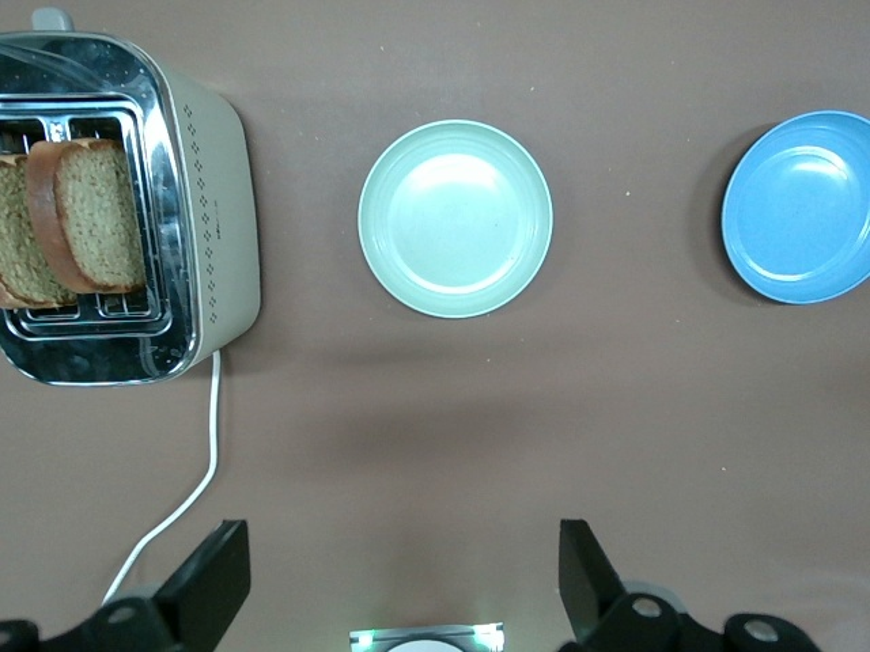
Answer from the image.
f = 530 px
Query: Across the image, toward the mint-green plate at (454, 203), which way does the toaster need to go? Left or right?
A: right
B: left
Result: A
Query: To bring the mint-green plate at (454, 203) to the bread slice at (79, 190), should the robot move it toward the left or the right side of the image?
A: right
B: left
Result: B
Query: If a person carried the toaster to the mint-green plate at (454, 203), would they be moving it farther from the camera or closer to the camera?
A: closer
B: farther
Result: B
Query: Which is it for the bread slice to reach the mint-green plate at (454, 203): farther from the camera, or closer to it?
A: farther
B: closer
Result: A
